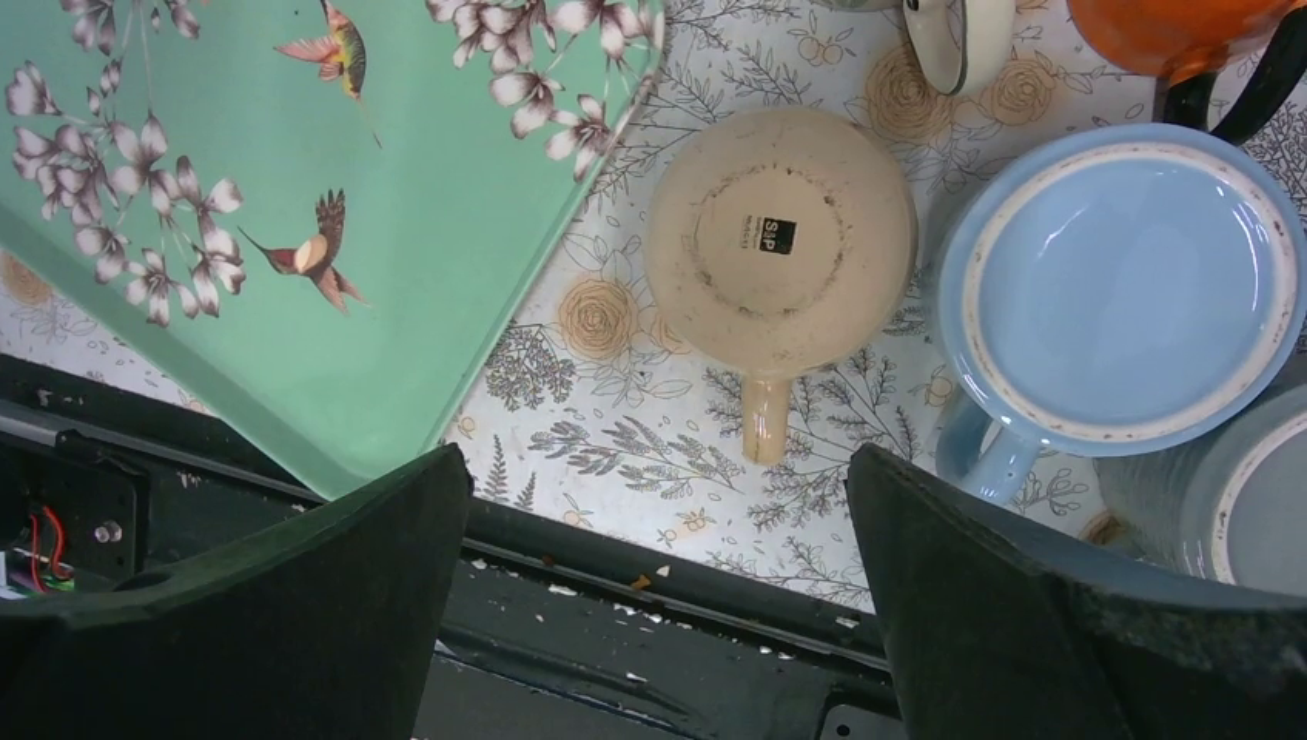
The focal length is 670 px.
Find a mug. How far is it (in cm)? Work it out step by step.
Location: (782, 215)
Edge pixels: (698, 347), (862, 133)
Size in the image = sqrt((862 - 698)^2 + (347 - 133)^2) = 270 px
Actual size: about 9.0 cm
Depth = focal length * actual size / size in the image = 670 * 9.0 / 270 = 22.3 cm
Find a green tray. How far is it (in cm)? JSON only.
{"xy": [383, 150], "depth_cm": 33.0}
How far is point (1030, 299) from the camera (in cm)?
20.7
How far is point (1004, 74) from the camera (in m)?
0.27
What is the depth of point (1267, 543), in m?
0.20
